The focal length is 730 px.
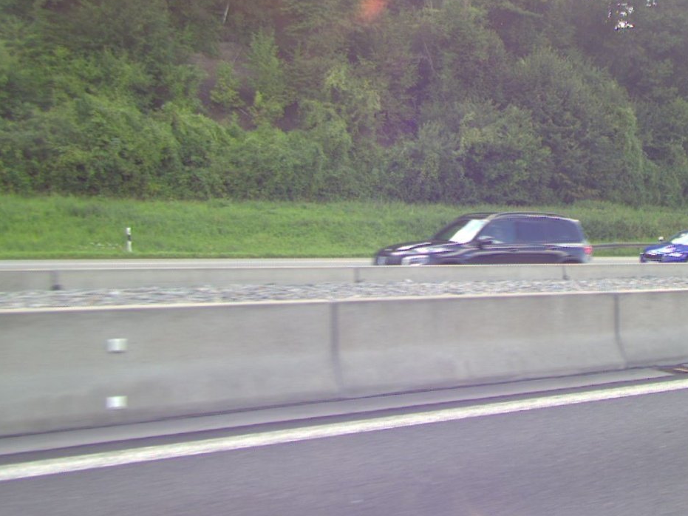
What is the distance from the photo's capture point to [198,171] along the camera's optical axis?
143ft

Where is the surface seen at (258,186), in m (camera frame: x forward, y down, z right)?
(45.44, -4.22, -5.14)

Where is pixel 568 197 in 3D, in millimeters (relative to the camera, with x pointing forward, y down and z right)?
(59436, -4945, 18977)

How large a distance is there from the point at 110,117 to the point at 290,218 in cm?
1220

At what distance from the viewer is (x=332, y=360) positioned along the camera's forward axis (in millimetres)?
6707

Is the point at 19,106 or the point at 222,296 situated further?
the point at 19,106

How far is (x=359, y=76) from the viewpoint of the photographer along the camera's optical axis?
2266 inches

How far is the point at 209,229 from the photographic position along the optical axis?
34436 mm

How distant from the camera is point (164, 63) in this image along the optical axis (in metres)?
48.5

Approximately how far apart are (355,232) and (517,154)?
20.7m

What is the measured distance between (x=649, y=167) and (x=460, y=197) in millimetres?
21856

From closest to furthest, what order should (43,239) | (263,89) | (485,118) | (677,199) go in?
(43,239) → (263,89) → (485,118) → (677,199)

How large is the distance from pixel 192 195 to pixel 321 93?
56.0 ft

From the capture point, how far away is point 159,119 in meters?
43.4

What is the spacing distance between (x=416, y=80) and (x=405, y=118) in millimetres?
7125

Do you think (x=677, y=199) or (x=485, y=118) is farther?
(x=677, y=199)

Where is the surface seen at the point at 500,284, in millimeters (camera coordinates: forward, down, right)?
(9279, 326, 2044)

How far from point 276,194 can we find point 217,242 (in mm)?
12648

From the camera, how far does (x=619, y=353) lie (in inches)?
315

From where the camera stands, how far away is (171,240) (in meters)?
32.3

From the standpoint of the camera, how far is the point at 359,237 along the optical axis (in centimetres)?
3672

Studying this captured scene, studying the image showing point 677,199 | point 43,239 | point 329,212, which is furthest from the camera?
point 677,199

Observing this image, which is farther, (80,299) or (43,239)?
(43,239)
